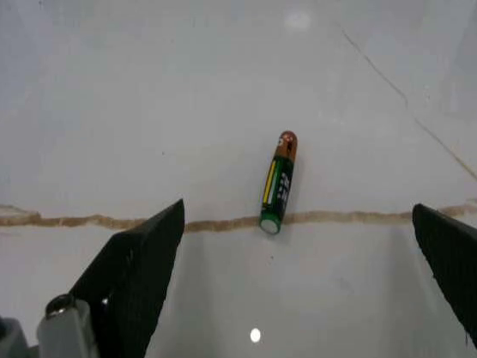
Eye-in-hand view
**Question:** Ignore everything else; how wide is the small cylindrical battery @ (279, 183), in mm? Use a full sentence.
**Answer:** The small cylindrical battery @ (279, 183) has a width of 12 mm.

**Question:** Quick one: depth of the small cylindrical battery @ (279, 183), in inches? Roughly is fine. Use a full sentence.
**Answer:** Seen from the camera, the small cylindrical battery @ (279, 183) lies at a depth of 5 in.

